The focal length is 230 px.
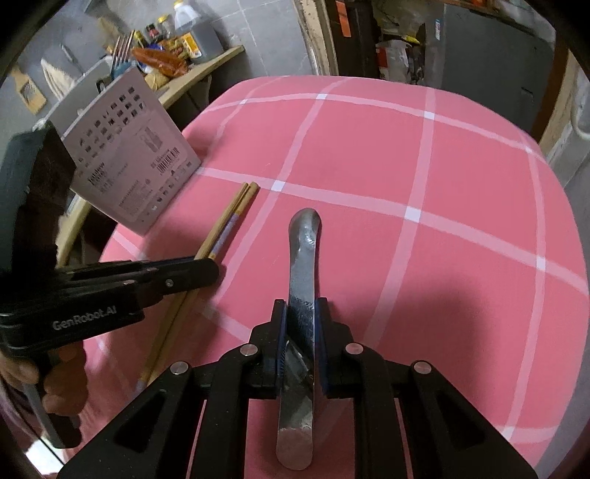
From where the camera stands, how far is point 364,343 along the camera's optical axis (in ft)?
0.39

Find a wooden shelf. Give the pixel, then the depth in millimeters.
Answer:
[192, 77], 415 millimeters

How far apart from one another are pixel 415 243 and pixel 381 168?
65 mm

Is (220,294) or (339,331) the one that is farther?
(220,294)

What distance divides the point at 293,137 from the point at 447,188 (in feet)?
0.46

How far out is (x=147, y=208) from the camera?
197 millimetres

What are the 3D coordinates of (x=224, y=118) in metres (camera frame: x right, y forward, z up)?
(-0.091, 0.245, 0.164)

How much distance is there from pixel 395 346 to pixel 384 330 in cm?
1.2

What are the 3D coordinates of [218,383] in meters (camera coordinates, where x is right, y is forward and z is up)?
(-0.025, 0.060, -0.043)

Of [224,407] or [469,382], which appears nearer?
[224,407]

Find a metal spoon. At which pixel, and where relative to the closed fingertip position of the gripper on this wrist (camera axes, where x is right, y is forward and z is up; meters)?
[302, 265], offset (0.003, 0.013, 0.025)

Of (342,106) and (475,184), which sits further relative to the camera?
(342,106)

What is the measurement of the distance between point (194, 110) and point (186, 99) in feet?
0.17

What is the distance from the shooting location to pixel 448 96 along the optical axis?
17.4 cm

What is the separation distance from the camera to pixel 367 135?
6.73 inches

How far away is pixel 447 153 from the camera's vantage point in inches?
5.61

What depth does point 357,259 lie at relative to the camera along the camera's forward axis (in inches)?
5.52

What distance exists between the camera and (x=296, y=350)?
0.12 metres

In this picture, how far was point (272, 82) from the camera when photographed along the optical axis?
0.26 meters
